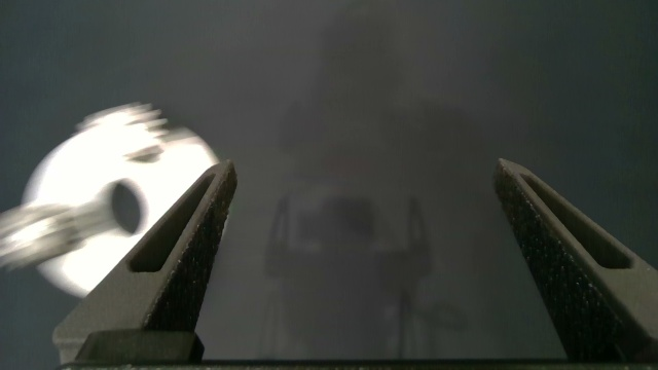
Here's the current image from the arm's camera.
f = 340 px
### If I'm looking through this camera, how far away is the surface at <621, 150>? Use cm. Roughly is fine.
27 centimetres

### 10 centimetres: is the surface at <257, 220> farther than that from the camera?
yes

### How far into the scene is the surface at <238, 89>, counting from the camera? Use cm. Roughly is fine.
28 centimetres

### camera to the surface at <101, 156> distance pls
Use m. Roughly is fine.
0.26 metres

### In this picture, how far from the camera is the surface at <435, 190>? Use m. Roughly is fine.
0.27 metres

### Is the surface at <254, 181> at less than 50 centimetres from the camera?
yes

